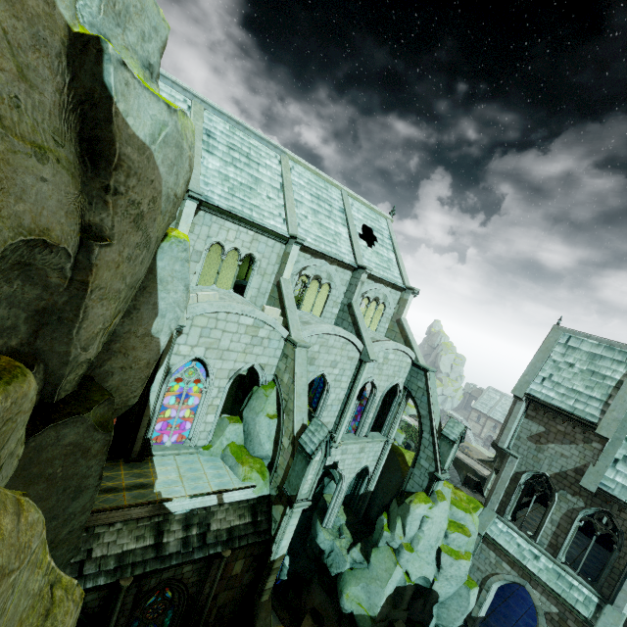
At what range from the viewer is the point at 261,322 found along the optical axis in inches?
598

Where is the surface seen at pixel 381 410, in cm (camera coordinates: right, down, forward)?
(544, 778, 2503)

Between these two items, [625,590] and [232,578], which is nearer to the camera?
[232,578]

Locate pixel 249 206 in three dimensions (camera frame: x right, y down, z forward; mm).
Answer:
(-3544, -5924, 17312)

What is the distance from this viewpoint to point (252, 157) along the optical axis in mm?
19250

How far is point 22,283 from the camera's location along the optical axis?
198 inches

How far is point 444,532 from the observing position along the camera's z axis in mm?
20094

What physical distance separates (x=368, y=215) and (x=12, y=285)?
2499 cm

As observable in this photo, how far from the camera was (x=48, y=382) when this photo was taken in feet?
19.4

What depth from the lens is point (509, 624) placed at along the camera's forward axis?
22594mm

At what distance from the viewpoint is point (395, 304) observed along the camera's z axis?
25.8 m

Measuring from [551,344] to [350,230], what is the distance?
1676cm

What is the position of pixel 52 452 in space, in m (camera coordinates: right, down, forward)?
(-4.87, 2.59, 5.85)

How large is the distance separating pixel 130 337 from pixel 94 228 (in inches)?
138

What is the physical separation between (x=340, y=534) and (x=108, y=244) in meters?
25.3

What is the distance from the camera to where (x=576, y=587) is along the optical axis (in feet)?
59.6

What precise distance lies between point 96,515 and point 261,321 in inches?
364

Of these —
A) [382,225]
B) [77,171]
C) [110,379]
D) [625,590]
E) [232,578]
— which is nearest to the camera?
[77,171]

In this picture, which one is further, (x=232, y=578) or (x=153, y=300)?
(x=232, y=578)

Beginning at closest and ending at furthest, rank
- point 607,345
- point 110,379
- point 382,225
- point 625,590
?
point 110,379, point 625,590, point 607,345, point 382,225

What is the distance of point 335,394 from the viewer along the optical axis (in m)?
19.8

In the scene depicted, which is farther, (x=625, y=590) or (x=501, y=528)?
(x=501, y=528)

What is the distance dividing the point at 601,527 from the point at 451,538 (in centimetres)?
832
